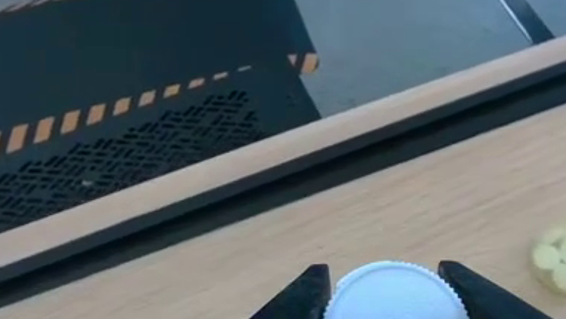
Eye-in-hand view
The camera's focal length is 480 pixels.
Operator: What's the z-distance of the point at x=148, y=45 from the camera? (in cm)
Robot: ~139.8 centimeters
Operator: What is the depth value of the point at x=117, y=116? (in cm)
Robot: ~57.8 centimeters
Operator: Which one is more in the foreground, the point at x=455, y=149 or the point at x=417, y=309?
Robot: The point at x=417, y=309
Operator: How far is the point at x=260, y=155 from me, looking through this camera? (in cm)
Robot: ~22.3 centimeters
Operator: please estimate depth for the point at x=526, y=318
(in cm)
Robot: ~7.1 centimeters
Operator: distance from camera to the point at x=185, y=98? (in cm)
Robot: ~58.4 centimeters
